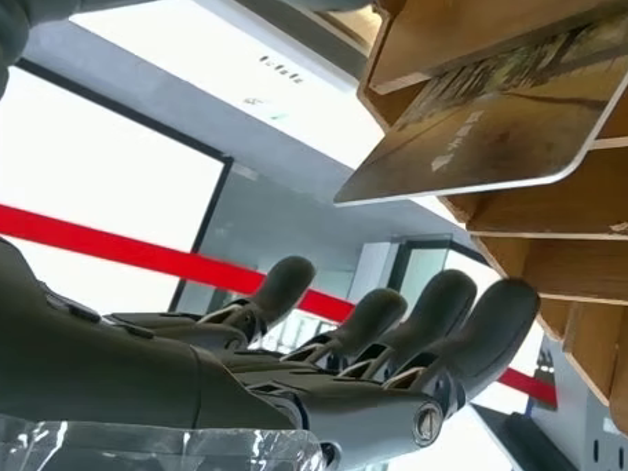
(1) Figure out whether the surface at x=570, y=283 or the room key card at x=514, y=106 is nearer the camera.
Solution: the room key card at x=514, y=106
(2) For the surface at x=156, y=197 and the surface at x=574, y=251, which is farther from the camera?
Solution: the surface at x=156, y=197
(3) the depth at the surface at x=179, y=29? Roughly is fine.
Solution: 266 millimetres
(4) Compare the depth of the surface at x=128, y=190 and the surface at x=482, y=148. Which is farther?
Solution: the surface at x=128, y=190
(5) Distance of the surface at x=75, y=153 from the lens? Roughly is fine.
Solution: 3193 millimetres
